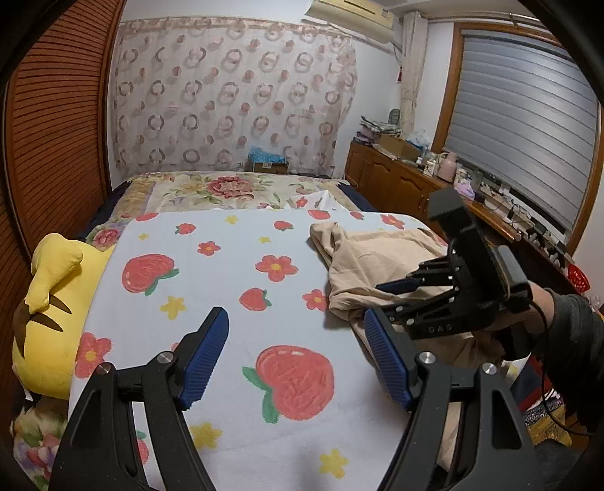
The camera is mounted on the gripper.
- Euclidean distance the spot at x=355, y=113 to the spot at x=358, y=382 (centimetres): 236.2
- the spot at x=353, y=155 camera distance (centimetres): 213.4
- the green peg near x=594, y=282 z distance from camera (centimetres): no green peg in this image
